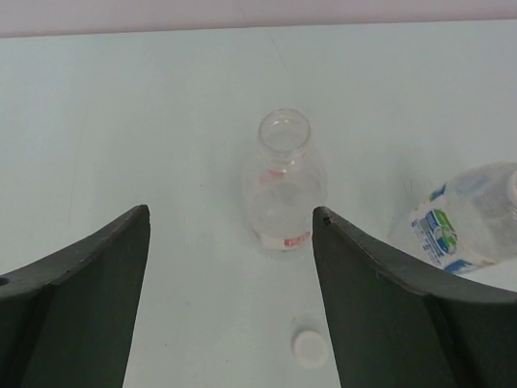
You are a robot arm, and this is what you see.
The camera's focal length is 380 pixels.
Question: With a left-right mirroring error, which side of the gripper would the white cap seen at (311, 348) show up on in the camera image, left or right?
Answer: left

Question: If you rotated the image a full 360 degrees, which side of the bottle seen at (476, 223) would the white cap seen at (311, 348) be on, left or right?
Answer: left

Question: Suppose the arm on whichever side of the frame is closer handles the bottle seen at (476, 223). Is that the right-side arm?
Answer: yes

